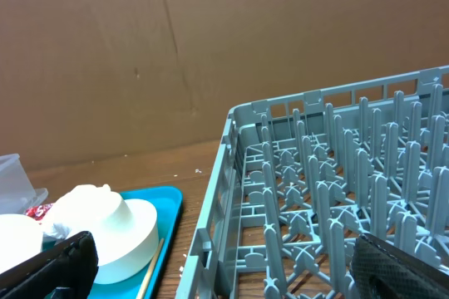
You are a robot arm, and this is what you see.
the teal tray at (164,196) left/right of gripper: left
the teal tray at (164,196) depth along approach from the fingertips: 12.5 in
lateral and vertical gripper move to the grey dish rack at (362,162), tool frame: right 6.3 in and down 2.9 in
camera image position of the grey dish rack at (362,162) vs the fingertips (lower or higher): higher
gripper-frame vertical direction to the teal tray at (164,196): down
